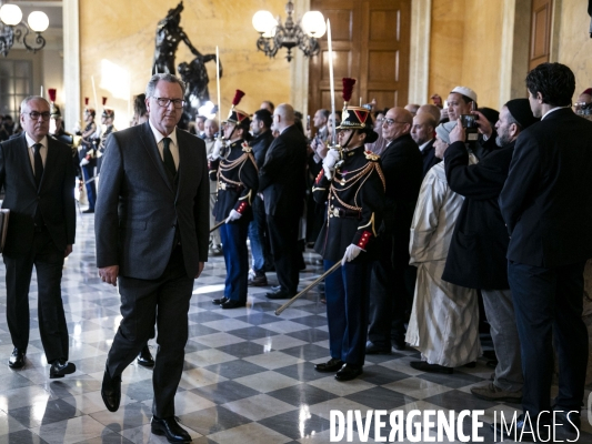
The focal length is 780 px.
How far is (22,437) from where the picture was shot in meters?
3.86

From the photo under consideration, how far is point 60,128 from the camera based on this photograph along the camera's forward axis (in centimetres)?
1155

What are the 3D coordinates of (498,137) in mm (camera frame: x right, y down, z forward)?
(1191, -501, 4603)

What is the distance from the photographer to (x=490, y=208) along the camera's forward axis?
15.3 ft

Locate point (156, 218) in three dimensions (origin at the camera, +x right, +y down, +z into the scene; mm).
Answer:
(-682, -19, 3786)

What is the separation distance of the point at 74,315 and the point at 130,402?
2.31 m

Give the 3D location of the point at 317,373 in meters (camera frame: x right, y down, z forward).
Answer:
(0.14, 0.99, 5.06)

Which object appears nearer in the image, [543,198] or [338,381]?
[543,198]

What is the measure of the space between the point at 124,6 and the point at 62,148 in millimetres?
11214

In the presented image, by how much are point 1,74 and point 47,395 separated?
21234mm

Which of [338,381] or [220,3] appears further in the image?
[220,3]

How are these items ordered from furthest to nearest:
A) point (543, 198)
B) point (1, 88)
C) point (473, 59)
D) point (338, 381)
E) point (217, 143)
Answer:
point (1, 88) > point (473, 59) > point (217, 143) > point (338, 381) > point (543, 198)

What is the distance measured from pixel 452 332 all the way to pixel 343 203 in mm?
1128

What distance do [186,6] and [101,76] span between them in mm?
2167

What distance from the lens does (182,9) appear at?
1383 cm

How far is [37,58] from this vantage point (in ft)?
79.6

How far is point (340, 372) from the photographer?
193 inches

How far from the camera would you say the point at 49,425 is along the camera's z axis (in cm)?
404

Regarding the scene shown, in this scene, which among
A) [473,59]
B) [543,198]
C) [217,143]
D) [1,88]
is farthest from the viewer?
[1,88]

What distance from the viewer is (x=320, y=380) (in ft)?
16.1

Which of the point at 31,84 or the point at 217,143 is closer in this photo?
the point at 217,143

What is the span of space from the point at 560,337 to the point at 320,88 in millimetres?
11714

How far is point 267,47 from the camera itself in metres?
12.3
